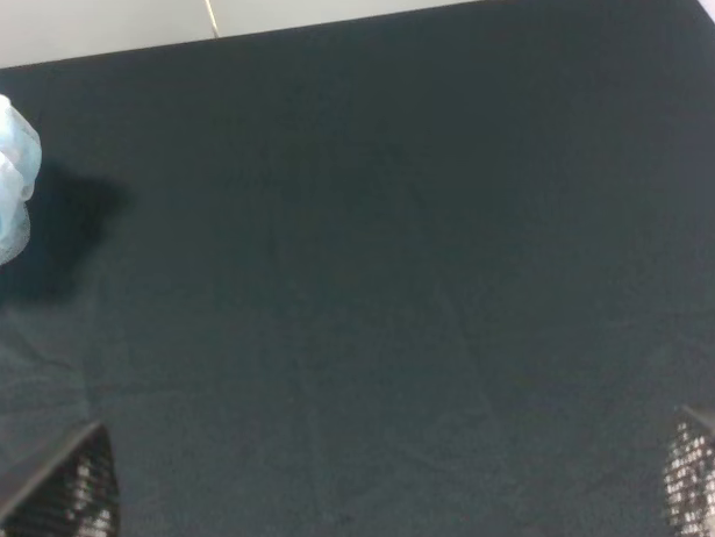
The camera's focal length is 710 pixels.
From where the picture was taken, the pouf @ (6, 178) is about 446 millimeters away.
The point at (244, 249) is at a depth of 500 millimeters.
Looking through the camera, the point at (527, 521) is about 370 millimeters away.
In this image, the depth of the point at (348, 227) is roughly 508 millimeters.
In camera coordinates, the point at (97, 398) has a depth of 431 millimeters.
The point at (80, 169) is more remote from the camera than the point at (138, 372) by 121 millimeters.
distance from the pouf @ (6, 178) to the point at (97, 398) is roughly 149 millimeters
